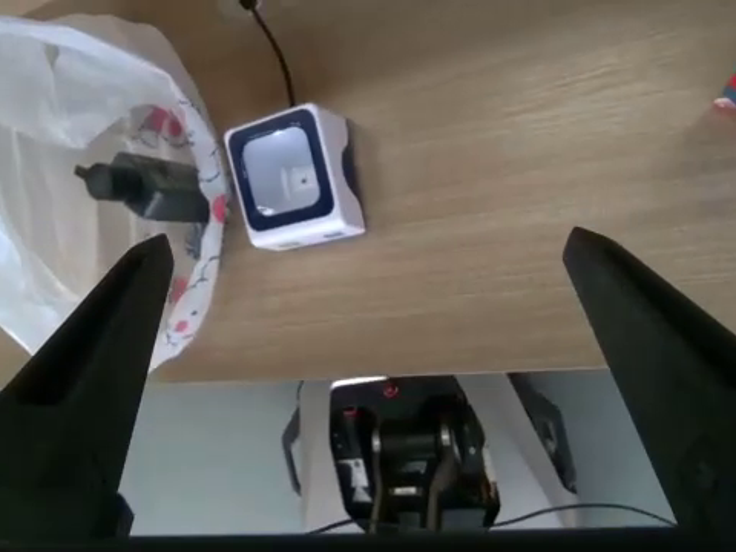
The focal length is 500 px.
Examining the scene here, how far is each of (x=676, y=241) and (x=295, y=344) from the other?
0.32 m

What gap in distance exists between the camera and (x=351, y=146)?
1.488 feet

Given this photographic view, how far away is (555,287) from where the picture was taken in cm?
40.6

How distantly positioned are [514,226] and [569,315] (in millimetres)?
82

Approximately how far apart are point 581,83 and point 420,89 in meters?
0.12

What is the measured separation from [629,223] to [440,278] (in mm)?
146

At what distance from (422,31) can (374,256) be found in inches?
7.74

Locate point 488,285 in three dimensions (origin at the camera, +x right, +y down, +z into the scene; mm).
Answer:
(98, 8, 421)

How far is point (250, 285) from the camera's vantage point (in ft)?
1.60

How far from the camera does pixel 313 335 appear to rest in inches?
18.46

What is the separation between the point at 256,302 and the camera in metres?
0.49

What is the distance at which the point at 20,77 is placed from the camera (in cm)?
41.1

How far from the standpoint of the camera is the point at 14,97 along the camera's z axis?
42.0 centimetres

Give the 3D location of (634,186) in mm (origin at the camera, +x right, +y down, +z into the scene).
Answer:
(197, -67, 389)

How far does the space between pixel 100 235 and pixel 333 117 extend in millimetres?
310

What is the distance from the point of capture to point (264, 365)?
48.6cm

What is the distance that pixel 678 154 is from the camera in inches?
14.96

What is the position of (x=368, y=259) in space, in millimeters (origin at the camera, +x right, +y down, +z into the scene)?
(0, -15, 449)
